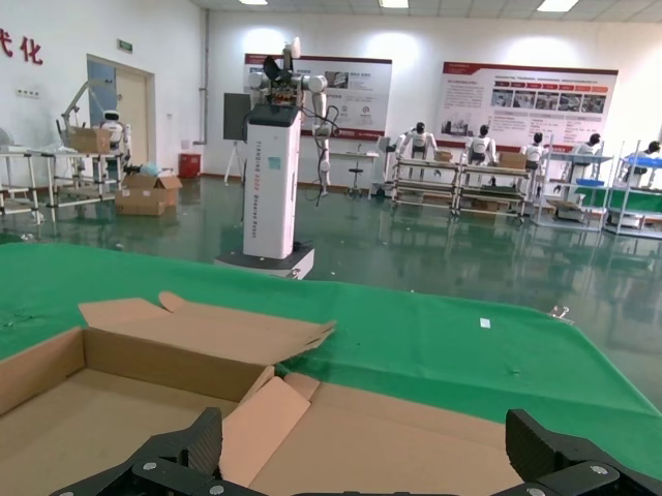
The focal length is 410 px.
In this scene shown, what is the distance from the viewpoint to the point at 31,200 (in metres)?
4.392

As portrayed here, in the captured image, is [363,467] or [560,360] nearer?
[363,467]

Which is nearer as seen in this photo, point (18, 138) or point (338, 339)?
point (338, 339)

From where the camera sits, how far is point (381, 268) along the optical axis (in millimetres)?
3528

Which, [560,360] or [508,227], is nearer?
[560,360]

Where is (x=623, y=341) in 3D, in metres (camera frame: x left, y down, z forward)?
(-1.800, 0.566, 2.488)

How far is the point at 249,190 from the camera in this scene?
2515 millimetres

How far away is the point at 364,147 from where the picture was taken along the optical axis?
6664mm

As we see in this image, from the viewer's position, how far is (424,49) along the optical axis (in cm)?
621.3

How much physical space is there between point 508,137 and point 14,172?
6.600m

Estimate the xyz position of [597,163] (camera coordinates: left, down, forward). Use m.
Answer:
(-3.610, -1.187, 5.484)

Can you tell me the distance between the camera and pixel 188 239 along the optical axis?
3.949m

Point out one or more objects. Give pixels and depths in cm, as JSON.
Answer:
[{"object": "raised lid", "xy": [414, 435], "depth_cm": 41.0}]

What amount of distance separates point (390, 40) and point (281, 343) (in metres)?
6.720

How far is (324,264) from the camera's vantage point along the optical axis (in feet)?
11.447

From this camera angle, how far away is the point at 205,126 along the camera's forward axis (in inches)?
283.65

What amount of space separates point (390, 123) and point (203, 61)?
3.435m

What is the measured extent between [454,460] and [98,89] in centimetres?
633.8
